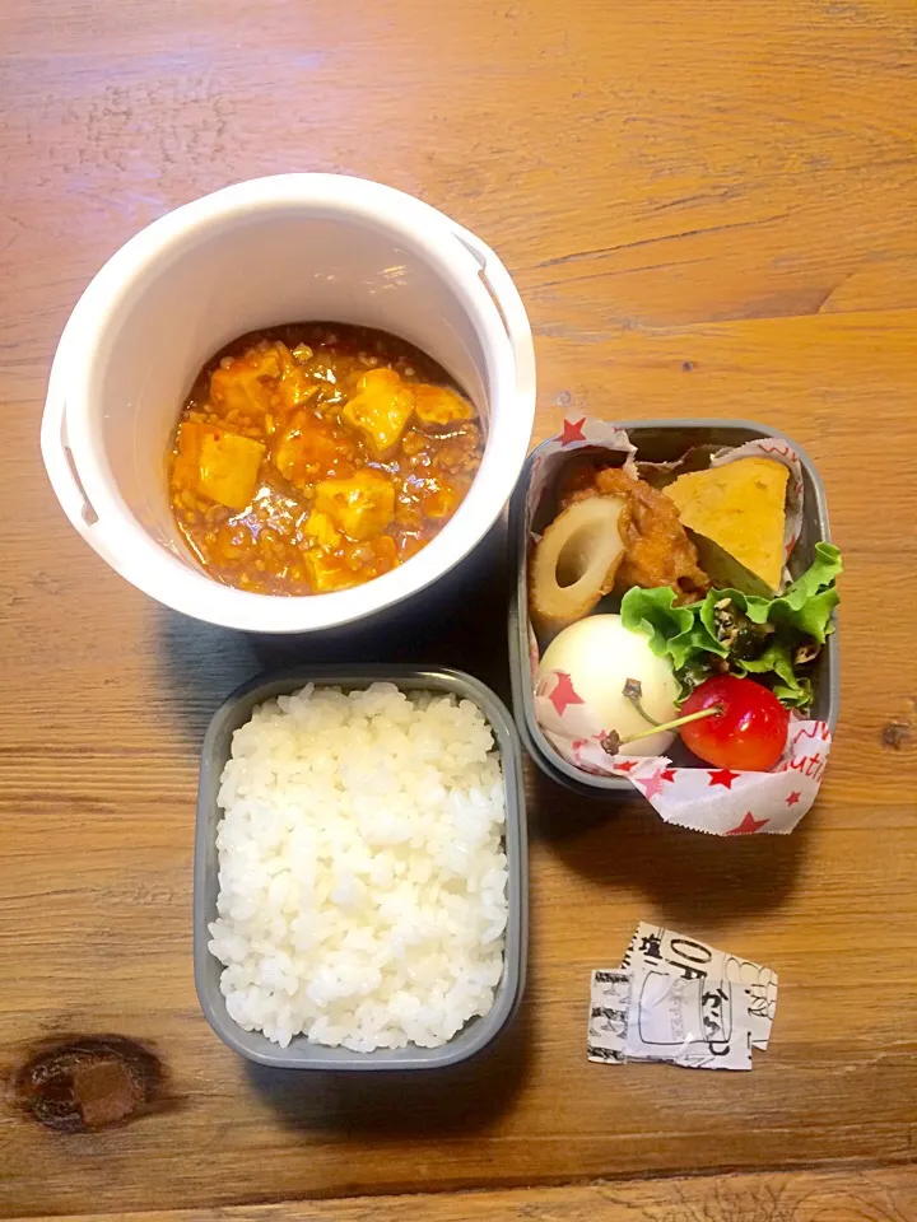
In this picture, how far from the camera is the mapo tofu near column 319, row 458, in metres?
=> 0.431
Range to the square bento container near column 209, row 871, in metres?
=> 0.434
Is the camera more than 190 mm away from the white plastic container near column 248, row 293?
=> Yes.
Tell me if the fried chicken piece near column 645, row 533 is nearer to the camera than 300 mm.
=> No.
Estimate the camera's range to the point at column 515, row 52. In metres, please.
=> 0.496
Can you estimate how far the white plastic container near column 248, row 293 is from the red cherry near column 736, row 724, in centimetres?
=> 17.2
